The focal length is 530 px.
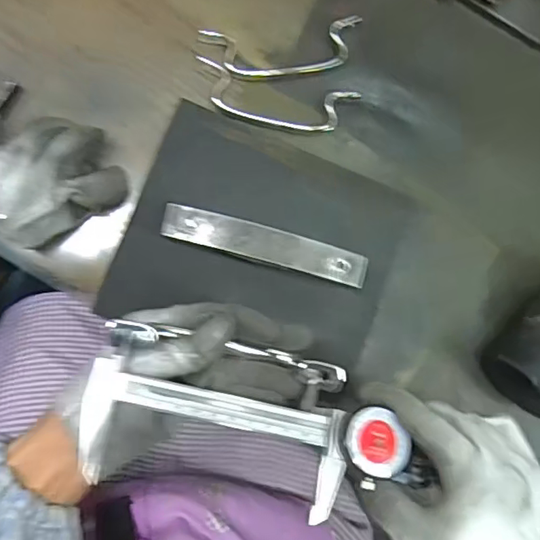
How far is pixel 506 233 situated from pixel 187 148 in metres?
0.280

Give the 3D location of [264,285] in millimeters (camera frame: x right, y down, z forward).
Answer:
(-4, 12, 410)

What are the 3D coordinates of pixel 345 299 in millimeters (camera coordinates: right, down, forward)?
(60, 23, 419)

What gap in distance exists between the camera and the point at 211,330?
308 millimetres

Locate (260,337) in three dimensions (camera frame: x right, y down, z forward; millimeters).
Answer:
(-6, 40, 317)

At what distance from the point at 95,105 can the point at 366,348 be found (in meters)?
0.286

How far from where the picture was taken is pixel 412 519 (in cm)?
25.7

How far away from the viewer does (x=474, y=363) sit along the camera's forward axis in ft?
1.457

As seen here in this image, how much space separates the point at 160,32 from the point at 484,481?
1.276ft

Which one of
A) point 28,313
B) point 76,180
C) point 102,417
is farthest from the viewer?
point 28,313

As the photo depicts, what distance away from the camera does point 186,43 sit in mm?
426

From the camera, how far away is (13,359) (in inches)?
19.89

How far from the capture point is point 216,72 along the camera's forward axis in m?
0.418

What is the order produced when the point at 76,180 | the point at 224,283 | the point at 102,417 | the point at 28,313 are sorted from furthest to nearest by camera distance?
the point at 28,313 > the point at 224,283 > the point at 76,180 > the point at 102,417

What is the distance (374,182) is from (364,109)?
63mm

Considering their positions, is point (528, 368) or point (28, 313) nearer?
point (528, 368)

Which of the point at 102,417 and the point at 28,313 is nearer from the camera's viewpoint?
the point at 102,417

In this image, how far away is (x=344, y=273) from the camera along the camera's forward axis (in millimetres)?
389

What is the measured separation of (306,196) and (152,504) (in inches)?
10.31

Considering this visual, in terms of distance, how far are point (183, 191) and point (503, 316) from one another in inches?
11.14

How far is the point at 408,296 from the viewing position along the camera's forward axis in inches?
17.27

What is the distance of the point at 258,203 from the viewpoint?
421mm

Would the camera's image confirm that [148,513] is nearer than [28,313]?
Yes
